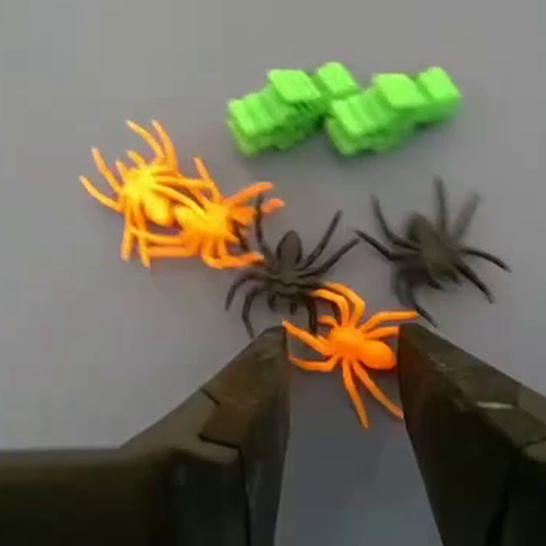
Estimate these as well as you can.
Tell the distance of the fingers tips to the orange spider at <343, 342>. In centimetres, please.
0.3 centimetres
